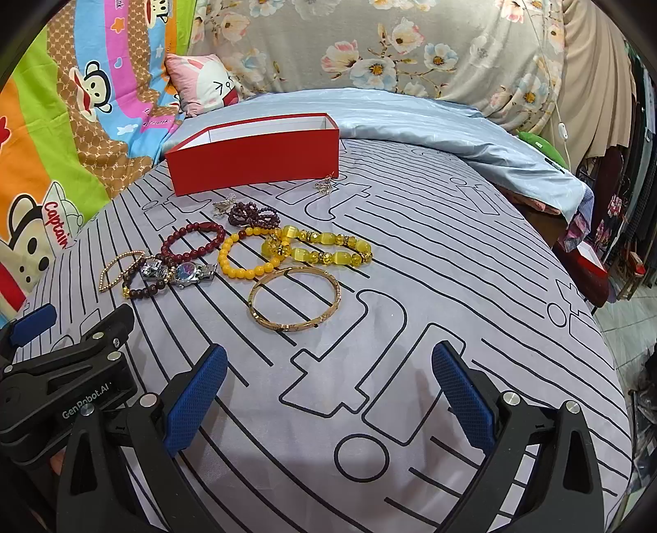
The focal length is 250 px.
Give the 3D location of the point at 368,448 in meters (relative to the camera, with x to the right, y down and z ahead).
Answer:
(0.018, 0.082, 0.099)

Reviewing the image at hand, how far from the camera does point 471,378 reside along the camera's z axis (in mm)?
77

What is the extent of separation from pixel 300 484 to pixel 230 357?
81 millimetres

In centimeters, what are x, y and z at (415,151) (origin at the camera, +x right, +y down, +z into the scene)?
(16.1, -23.5, 42.1)

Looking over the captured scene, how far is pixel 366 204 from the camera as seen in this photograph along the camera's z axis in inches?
10.19

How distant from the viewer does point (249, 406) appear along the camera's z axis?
0.115 m

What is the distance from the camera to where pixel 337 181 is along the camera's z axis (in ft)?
0.996

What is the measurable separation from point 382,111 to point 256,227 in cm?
64.8

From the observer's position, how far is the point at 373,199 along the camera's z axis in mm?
267

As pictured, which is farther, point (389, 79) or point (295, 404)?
point (389, 79)

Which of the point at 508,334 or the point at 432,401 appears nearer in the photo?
the point at 432,401

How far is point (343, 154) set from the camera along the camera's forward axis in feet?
1.266

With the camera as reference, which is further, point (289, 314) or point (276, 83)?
point (276, 83)

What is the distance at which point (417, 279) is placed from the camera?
18.0cm

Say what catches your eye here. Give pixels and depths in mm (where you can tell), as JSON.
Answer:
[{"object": "rigid gold bangle", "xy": [294, 299]}, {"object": "striped bed sheet", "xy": [411, 287], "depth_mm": 174}]

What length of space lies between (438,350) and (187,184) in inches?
13.49

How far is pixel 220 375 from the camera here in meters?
0.103

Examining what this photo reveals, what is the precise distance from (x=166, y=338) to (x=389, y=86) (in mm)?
1338
